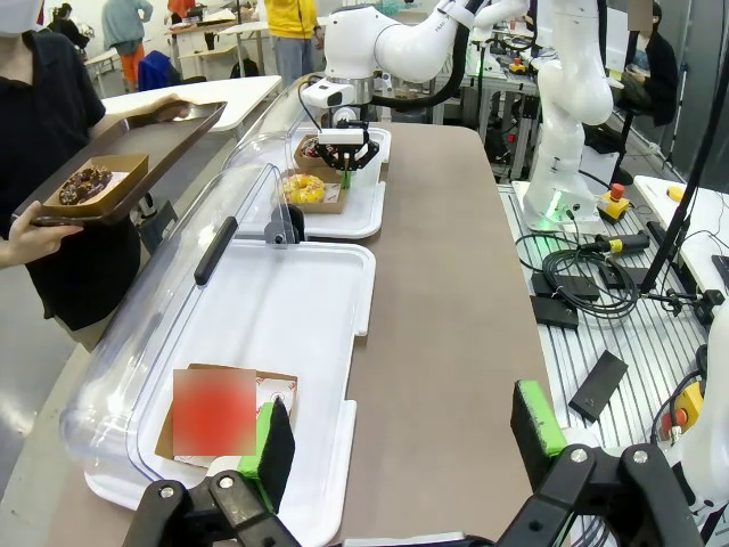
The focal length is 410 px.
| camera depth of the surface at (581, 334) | 73.2 cm |
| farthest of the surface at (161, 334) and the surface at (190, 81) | the surface at (190, 81) |
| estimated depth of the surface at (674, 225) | 58.8 cm |
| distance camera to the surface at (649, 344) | 70.3 cm |
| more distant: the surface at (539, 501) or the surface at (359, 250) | the surface at (359, 250) |
